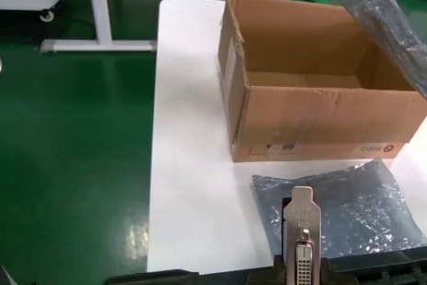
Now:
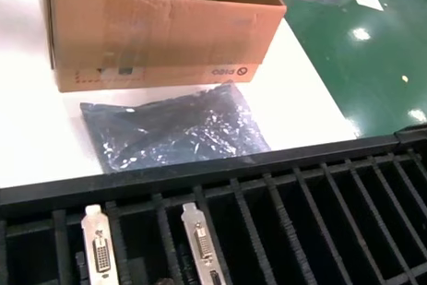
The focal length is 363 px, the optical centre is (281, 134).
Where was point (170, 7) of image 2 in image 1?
[337, 97]
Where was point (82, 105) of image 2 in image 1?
[254, 177]
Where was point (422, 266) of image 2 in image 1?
out of view
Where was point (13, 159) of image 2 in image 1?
[201, 220]
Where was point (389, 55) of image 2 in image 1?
out of view
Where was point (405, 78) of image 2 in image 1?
out of view
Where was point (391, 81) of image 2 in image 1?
out of view
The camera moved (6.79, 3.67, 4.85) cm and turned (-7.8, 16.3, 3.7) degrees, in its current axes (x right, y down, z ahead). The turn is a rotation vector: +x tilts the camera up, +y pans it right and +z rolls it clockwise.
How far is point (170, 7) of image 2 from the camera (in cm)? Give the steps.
Same point in image 1: (337, 97)
Lens distortion: small
With the camera's turn undone = (337, 97) rotated by (7.8, -16.3, -3.7) degrees = (229, 46)
Disparity in x = 229 − 170 = 59 px
Pixels from centre = 229 − 281 = -52 px
Depth = (focal length × move right − pixels from centre × move ahead) ÷ disparity = (363 × 6.79 − (-52) × 4.85) ÷ 59 = (2464.77 − (-252.2)) ÷ 59 = 2716.97 ÷ 59 = 46.1 cm
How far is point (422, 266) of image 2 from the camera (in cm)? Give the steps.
Same point in image 1: out of view, so can't triangulate
Depth by eye ≈ 37.3 cm
